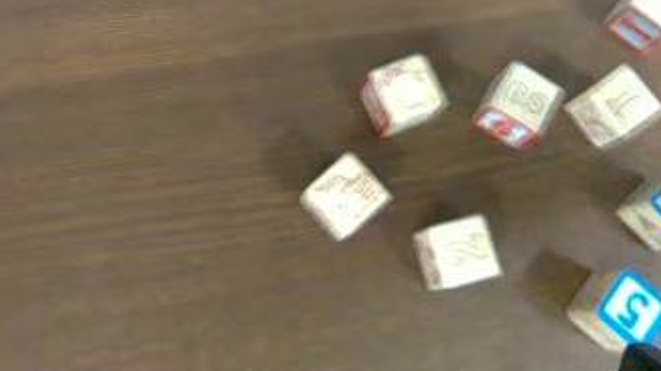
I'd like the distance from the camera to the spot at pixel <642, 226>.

36.4cm

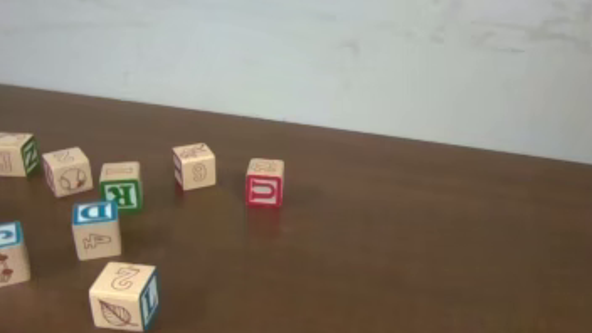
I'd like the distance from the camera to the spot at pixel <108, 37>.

65.7cm

